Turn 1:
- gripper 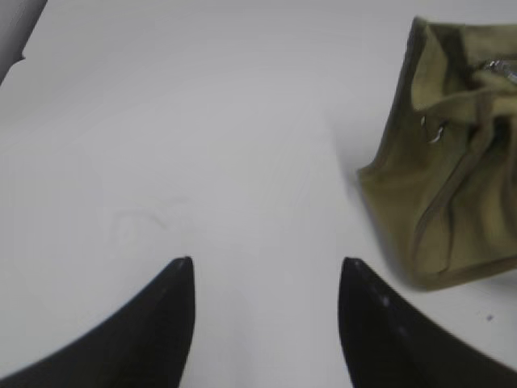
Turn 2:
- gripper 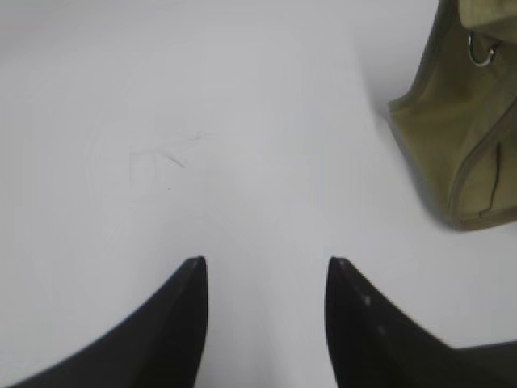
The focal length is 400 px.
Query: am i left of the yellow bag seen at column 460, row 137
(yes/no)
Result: Yes.
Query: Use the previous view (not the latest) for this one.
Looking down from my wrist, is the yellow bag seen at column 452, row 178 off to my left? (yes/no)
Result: No.
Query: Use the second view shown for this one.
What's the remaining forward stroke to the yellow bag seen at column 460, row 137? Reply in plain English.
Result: Estimated 23.5 cm.
